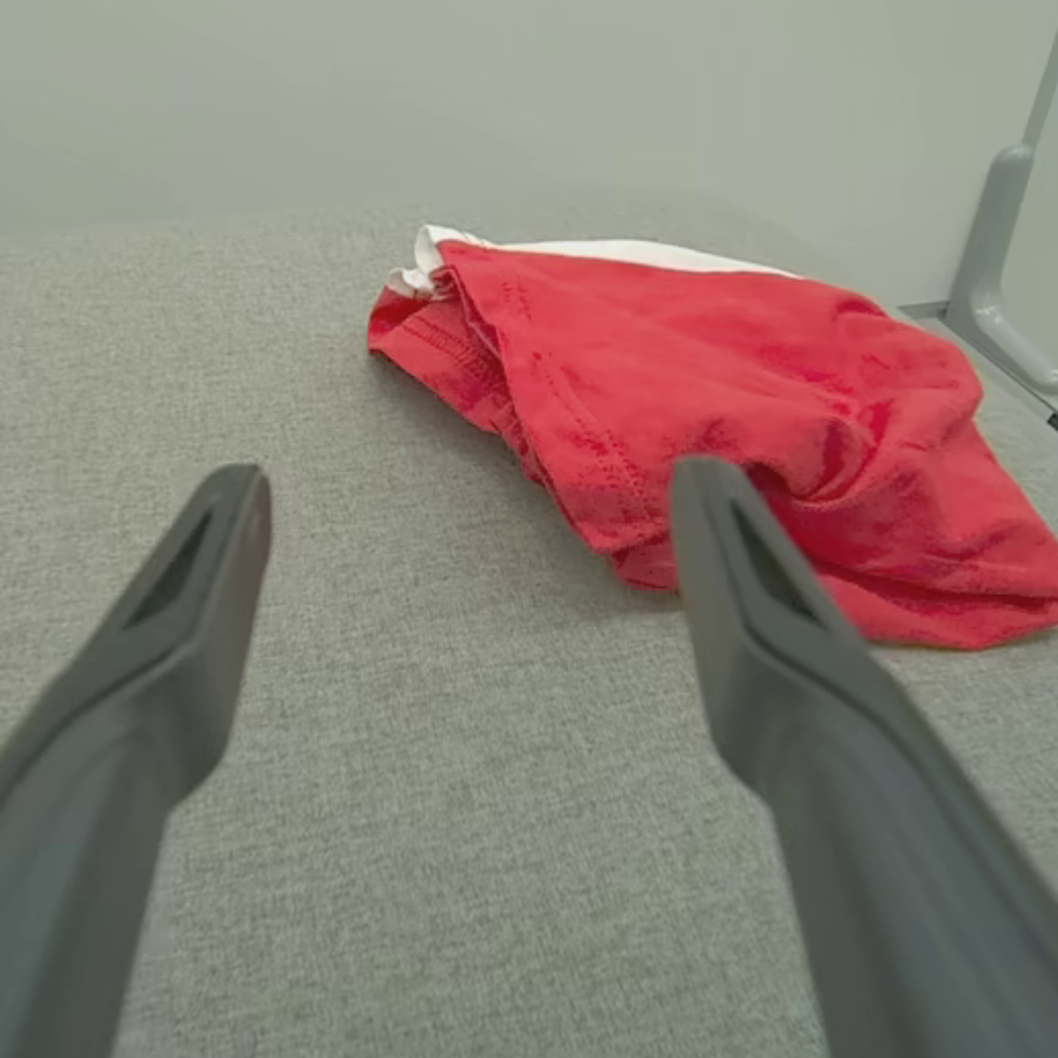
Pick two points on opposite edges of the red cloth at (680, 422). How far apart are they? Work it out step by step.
Real size ≈ 18.0 cm
Endpoints: (391, 358), (1025, 500)
Size in pixels = √((1025 − 391)² + (500 − 358)²) = 650 px
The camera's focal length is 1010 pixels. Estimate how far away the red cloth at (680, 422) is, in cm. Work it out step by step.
Distance from the camera = focal length × real size ÷ size in pixels = 1010 × 18.0 ÷ 650 = 28.0 cm
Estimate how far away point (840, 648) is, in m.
0.079
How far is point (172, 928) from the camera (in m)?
0.194
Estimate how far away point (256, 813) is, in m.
0.212
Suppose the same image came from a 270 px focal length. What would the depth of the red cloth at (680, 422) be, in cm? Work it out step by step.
Distance from the camera = focal length × real size ÷ size in pixels = 270 × 18.0 ÷ 650 = 7.5 cm
